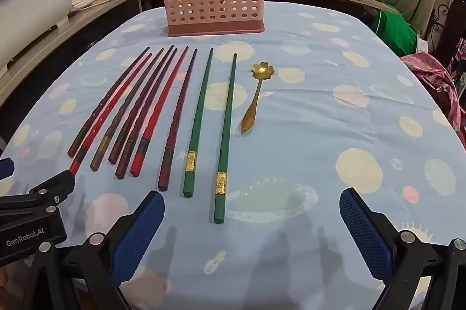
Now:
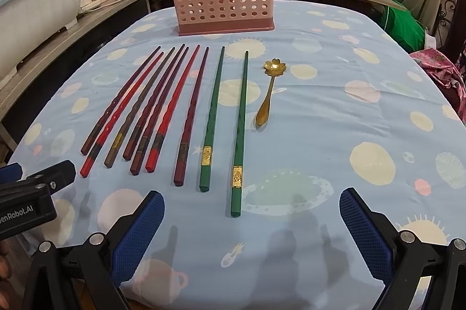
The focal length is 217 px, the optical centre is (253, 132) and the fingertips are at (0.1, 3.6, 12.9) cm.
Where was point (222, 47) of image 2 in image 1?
[210, 49]
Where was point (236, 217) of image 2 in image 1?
[219, 224]
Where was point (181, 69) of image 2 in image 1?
[169, 71]
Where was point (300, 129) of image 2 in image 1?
[286, 135]
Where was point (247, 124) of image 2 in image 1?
[232, 129]
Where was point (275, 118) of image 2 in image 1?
[261, 123]
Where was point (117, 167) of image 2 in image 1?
[103, 170]
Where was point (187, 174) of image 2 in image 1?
[172, 179]
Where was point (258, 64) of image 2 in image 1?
[245, 67]
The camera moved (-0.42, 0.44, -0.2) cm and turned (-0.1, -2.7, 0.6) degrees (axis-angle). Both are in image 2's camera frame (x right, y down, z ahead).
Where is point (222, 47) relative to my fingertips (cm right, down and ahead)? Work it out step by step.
In image 1: (210, 49)
Lens distortion: small
Without the rotation = (210, 49) rotated by (0.1, 2.7, -0.6) degrees = (220, 50)
Parallax in y = 50 - 47 = 3 px, too small to triangulate
Depth by eye ~ 32.4 cm
Right of the camera ~ -4.9 cm
Down from the camera ~ -13.6 cm
Offset = (right, down, depth) - fingertips = (-4.9, -13.6, 32.4) - (0.1, 3.6, 12.9) = (-5.0, -17.2, 19.5) cm
Would the fingertips close on that exact spot? no
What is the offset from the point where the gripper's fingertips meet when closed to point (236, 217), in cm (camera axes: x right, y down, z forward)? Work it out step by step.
In image 1: (219, 224)
Lens distortion: small
Without the rotation = (219, 224) rotated by (0.1, 2.7, -0.6) degrees = (230, 223)
Parallax in x = 230 - 236 = -6 px, too small to triangulate
Depth by eye ~ 14.6 cm
Right of the camera ~ -1.2 cm
Down from the camera ~ 6.1 cm
Offset = (right, down, depth) - fingertips = (-1.2, 6.1, 14.6) - (0.1, 3.6, 12.9) = (-1.3, 2.5, 1.7) cm
Would the fingertips close on that exact spot? no
